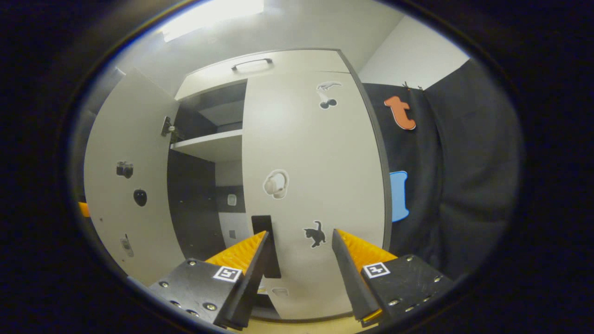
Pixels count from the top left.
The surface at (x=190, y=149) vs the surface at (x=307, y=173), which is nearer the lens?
The surface at (x=307, y=173).
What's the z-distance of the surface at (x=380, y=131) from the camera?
26.0 centimetres.
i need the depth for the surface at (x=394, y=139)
71.7 centimetres.
